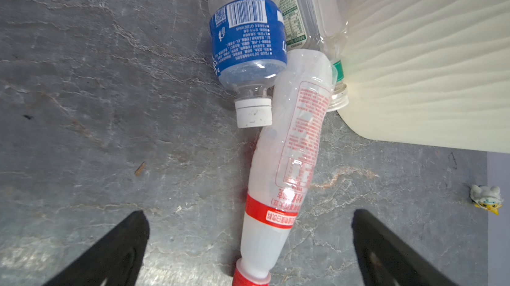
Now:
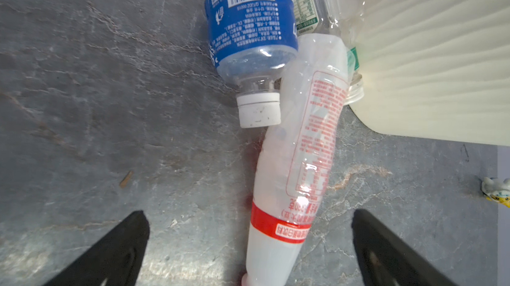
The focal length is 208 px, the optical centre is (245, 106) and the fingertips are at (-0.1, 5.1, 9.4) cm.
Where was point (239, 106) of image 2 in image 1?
[237, 109]
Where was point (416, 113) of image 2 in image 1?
[394, 120]
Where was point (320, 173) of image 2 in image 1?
[305, 168]
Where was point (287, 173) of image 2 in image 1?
[277, 166]
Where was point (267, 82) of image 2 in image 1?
[261, 89]
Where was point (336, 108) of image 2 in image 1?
[319, 112]
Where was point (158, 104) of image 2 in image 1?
[168, 107]
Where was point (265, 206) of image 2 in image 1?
[258, 196]
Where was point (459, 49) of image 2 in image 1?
[426, 64]
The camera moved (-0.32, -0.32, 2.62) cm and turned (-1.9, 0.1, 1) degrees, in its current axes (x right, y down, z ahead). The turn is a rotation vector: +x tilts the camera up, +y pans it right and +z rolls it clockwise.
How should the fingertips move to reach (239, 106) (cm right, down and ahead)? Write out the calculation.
Same point in image 1: (237, 109)
Lens distortion: small
Without the rotation = (237, 109) rotated by (1.9, -0.1, -1) degrees = (237, 102)
Parallax in y = 102 − 106 = -4 px, too small to triangulate
Depth by eye ≈ 14.5 cm
Right of the camera = (x − centre x) × depth / focal length = (239 − 245) × 14.5 / 208 = -0.4 cm
Down from the camera = (y − centre y) × depth / focal length = (106 − 106) × 14.5 / 208 = 0.0 cm
From the fingertips = (right, down, depth) − fingertips = (-0.4, 0.0, 14.5) − (-0.1, 5.1, 9.4) = (-0.3, -5.1, 5.1) cm
If I closed now, would that point be between the fingertips? no
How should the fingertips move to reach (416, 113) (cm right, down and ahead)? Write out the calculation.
Same point in image 1: (394, 120)
Lens distortion: small
Without the rotation = (394, 120) rotated by (1.9, -0.1, -1) degrees = (393, 110)
Parallax in x = 393 − 416 = -23 px
Pixels from centre = 393 − 245 = 148 px
Depth = (focal length × move right − pixels from centre × move ahead) / parallax = (208 × (-0.32) − 148 × 2.62) / (-23) = (-66.56 − 387.76) / (-23) = -454.32 / (-23) = 19.8 cm
Right of the camera = (x − centre x) × depth / focal length = (416 − 245) × 19.8 / 208 = 16.3 cm
Down from the camera = (y − centre y) × depth / focal length = (113 − 106) × 19.8 / 208 = 0.7 cm
From the fingertips = (right, down, depth) − fingertips = (16.3, 0.7, 19.8) − (-0.1, 5.1, 9.4) = (16.4, -4.4, 10.4) cm
If I closed now, would that point be between the fingertips? no
